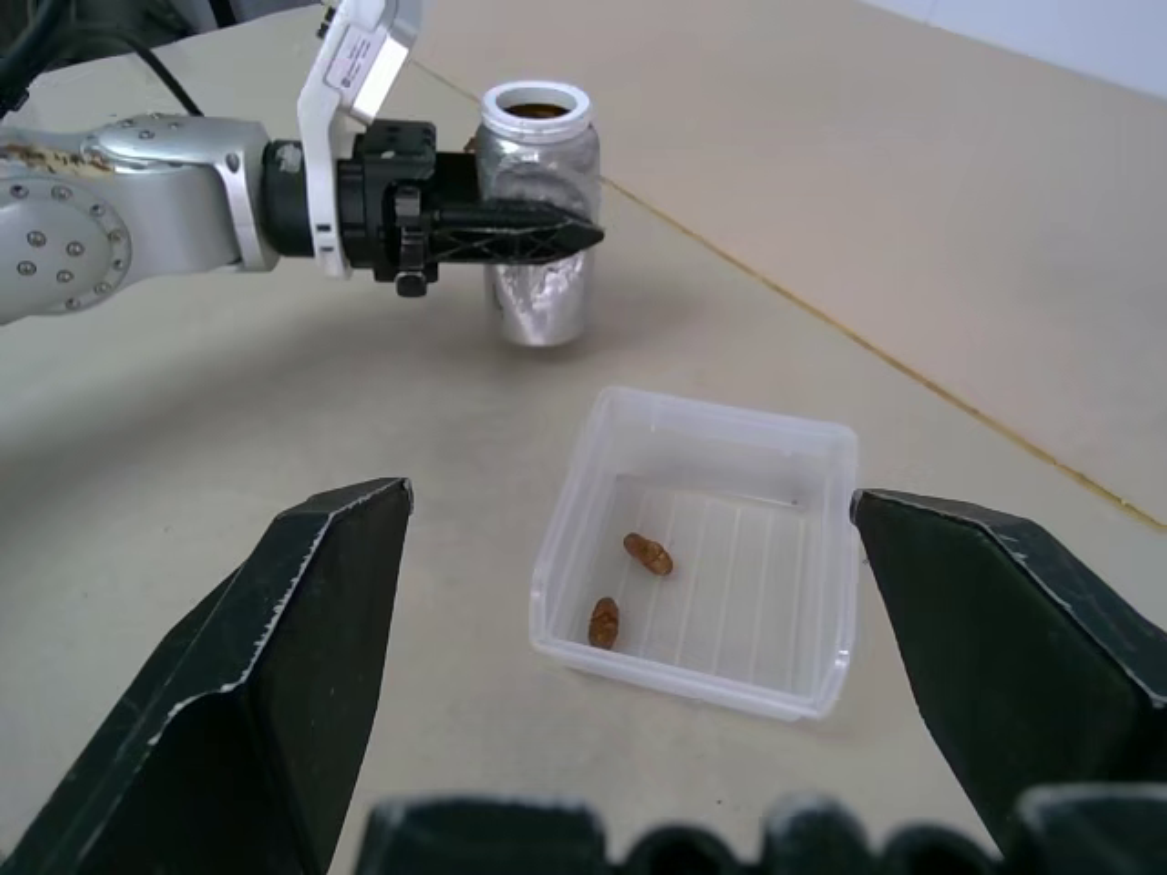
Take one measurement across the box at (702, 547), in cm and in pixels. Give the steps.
Physical size ≈ 10.9 cm
Edges: (677, 694), (727, 407)
Size in the image = √((727 - 677)² + (694 - 407)²) = 291 px
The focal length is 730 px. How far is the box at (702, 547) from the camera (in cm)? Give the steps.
Distance from the camera = focal length × physical size / size in the image = 730 × 10.9 / 291 = 27.3 cm
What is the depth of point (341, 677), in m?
0.07
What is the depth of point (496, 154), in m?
0.29
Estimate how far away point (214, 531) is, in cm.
29.4
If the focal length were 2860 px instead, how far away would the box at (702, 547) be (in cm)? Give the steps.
Distance from the camera = focal length × physical size / size in the image = 2860 × 10.9 / 291 = 107.1 cm
